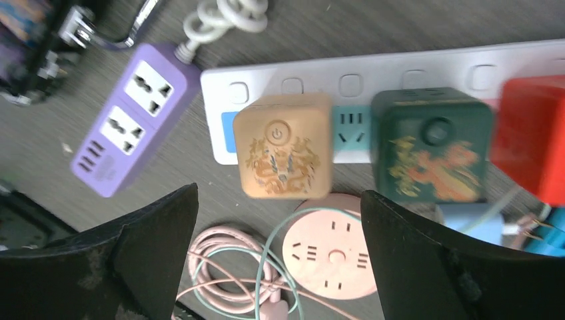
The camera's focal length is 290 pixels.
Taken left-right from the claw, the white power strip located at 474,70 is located 126 millimeters right.
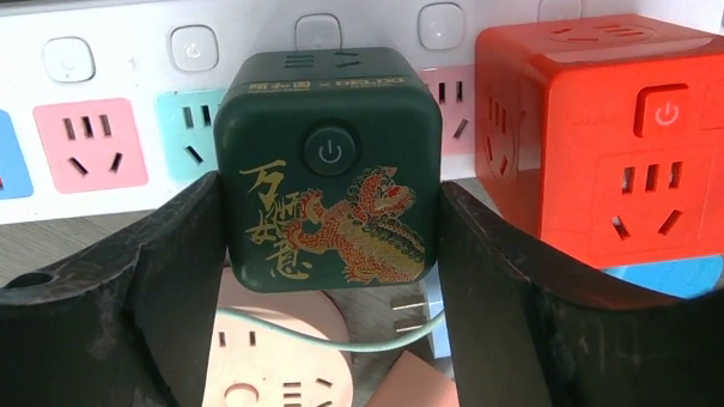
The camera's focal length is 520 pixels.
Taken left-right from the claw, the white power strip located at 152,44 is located 61 millimeters left.
